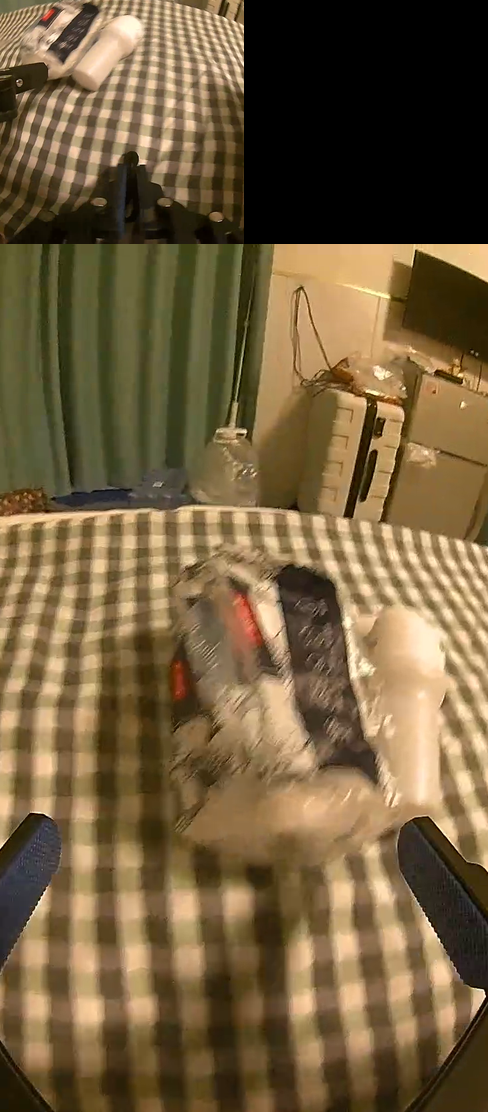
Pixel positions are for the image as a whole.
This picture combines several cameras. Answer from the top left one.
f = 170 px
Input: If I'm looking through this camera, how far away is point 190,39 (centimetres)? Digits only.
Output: 20.4
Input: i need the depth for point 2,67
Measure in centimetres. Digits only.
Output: 20.1
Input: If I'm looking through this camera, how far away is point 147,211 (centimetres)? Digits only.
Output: 7.3
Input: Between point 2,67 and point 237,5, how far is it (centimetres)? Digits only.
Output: 155.9
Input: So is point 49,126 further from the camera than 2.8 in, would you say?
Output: Yes
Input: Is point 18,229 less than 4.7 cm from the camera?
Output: No
